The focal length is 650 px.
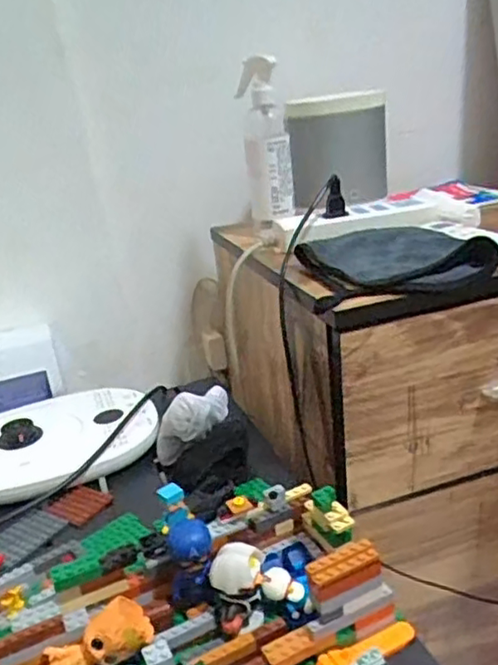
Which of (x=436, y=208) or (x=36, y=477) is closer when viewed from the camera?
(x=36, y=477)

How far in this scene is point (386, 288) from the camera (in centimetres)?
56.5

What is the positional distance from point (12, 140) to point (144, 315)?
30.1cm

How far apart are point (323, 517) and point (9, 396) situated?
1.614 feet

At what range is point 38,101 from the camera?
34.27 inches

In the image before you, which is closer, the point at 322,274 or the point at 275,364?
the point at 322,274

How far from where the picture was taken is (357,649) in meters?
0.429

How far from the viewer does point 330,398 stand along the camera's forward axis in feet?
1.954

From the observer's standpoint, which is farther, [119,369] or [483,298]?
[119,369]

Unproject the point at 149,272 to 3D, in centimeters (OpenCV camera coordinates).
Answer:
(-14.8, -8.9, 97.5)

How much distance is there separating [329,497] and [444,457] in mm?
212

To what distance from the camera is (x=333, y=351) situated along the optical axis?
0.572 metres

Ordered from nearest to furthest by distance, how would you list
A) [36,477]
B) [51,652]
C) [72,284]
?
[51,652]
[36,477]
[72,284]

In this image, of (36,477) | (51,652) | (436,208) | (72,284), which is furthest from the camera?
(72,284)

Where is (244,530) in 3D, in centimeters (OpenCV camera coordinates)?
(-0.4, 15.2, 49.1)

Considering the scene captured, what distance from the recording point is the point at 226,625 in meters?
0.440

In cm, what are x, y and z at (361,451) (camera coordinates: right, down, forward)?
(10.5, 11.1, 60.4)

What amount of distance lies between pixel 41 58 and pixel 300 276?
0.472m

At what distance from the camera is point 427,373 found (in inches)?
23.57

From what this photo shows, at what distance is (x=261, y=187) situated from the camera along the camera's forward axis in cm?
82.5

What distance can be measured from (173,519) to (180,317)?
563 millimetres

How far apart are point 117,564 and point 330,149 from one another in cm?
65.6

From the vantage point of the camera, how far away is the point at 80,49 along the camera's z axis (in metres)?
0.835
